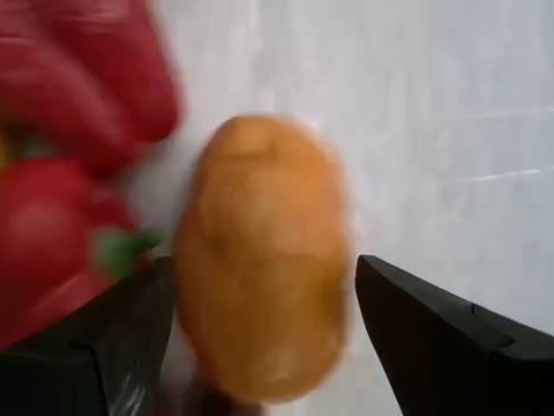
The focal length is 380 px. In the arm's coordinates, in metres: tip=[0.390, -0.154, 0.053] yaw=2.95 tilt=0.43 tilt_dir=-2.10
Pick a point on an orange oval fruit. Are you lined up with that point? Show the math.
Orange oval fruit: at (260, 272)
Spot straight below the gripper: (264, 274)
Offset right in the picture ~ -0.001 m
Offset up in the picture ~ 0.001 m
Picture right, in the arm's axes = (cos(yaw), sin(yaw)) = (cos(2.95), sin(2.95)) = (-0.982, 0.190)
Picture up, in the arm's axes = (-sin(yaw), cos(yaw)) = (-0.190, -0.982)
Move = offset right * picture right + offset up * picture up = -0.001 * (-0.982, 0.190) + 0.001 * (-0.190, -0.982) = (0.001, -0.001) m
Goal = tip + move = (0.390, -0.154) + (0.001, -0.001) = (0.391, -0.155) m
Length of the move = sqrt(0.001**2 + (-0.001)**2) = 0.001 m
Lined up (within 0.02 m)? 0.001 < 0.02, so yes
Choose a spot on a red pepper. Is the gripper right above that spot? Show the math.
Red pepper: at (13, 260)
Spot straight below the gripper: (264, 274)
Offset right in the picture ~ -0.067 m
Offset up in the picture ~ 0.005 m
Picture right, in the arm's axes = (cos(yaw), sin(yaw)) = (cos(2.95), sin(2.95)) = (-0.982, 0.190)
Picture up, in the arm's axes = (-sin(yaw), cos(yaw)) = (-0.190, -0.982)
Move = offset right * picture right + offset up * picture up = -0.067 * (-0.982, 0.190) + 0.005 * (-0.190, -0.982) = (0.065, -0.018) m
Goal = tip + move = (0.390, -0.154) + (0.065, -0.018) = (0.455, -0.172) m
Length of the move = sqrt(0.065**2 + (-0.018)**2) = 0.067 m
Lined up (within 0.02 m)? 0.067 >= 0.02, so no
